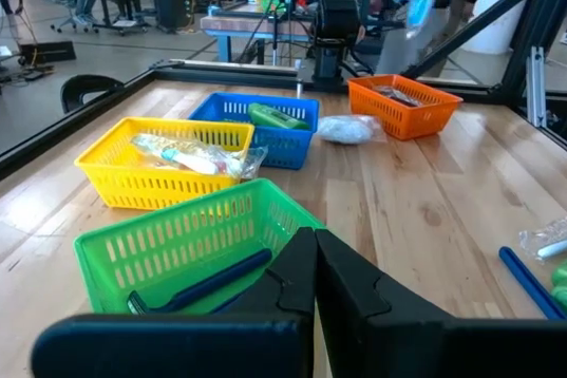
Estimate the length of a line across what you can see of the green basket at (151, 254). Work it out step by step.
Physical size ≈ 15.2 cm
Opposite edges: (84, 281), (307, 211)
Apparent size = √((307 - 84)² + (281 - 211)²) = 234 px
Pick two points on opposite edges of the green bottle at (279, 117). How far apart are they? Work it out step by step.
Physical size ≈ 7.8 cm
Opposite edges: (249, 113), (306, 122)
Apparent size = √((306 - 249)² + (122 - 113)²) = 58 px
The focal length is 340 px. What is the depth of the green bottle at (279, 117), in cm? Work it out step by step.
Depth = focal length · physical size / apparent size = 340 · 7.8 / 58 = 45.7 cm
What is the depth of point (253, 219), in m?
0.303
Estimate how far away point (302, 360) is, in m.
0.036
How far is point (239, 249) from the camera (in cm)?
30.1
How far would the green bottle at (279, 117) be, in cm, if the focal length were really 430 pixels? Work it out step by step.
Depth = focal length · physical size / apparent size = 430 · 7.8 / 58 = 57.8 cm
